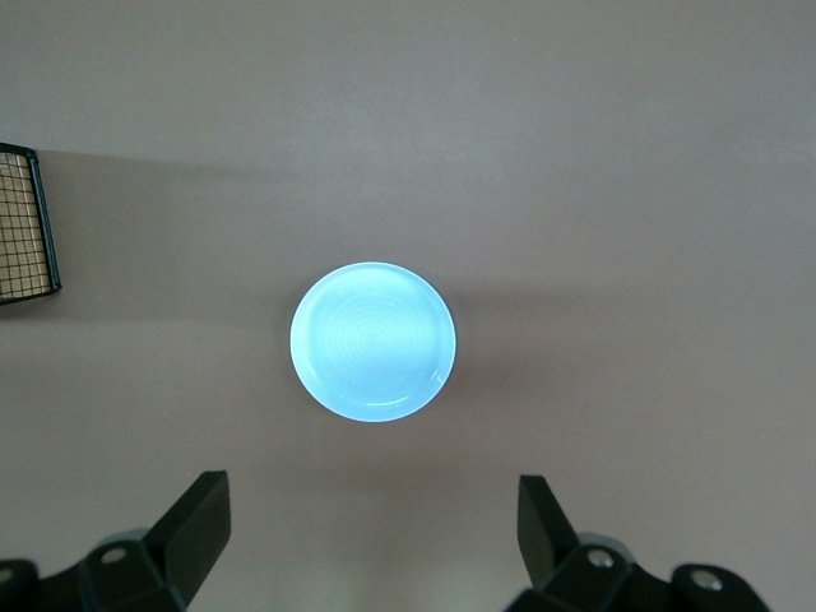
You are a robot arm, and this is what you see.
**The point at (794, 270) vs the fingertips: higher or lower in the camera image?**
In the camera image, the point at (794, 270) appears higher than the fingertips.

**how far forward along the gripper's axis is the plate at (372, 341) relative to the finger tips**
The approach depth from the fingertips to the plate at (372, 341) is about 0.399 m.

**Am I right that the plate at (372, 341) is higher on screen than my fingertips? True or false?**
True.

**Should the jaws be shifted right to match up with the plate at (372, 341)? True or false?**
False.

